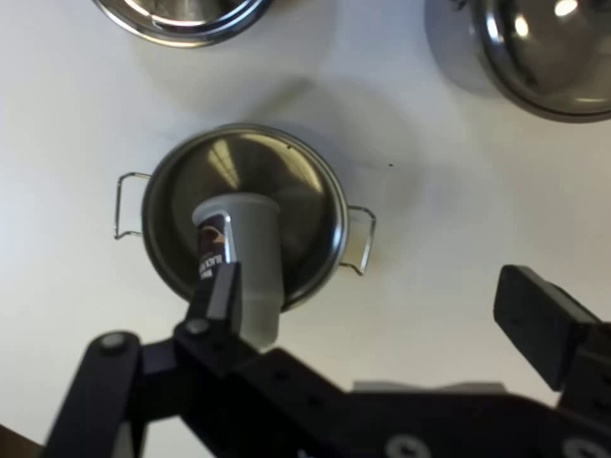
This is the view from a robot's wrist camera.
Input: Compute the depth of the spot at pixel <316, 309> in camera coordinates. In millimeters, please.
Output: 292 millimeters.
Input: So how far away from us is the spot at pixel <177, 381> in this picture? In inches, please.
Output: 4.3 inches.
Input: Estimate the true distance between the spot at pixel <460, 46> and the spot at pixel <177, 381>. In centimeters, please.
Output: 17.6 centimeters.
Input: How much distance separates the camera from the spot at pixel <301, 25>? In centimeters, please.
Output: 23.4 centimeters.
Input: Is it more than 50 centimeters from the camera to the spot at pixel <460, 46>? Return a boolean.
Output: False
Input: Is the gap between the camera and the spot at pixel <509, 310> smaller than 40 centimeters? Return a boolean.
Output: True
